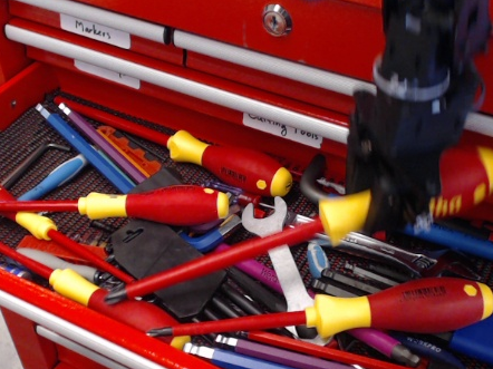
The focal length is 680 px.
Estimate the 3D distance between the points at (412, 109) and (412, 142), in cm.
2.4
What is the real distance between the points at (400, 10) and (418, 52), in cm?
2.2
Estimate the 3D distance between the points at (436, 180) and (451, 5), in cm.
8.9
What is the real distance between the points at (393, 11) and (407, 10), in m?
0.016
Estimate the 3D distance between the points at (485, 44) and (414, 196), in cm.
8.8
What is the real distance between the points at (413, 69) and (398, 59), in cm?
0.9
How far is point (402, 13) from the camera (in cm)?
32.7
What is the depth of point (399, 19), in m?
0.330
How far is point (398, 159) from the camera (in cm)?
37.6
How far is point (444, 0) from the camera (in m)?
0.335
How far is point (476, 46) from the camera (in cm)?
33.8
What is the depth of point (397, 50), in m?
0.341
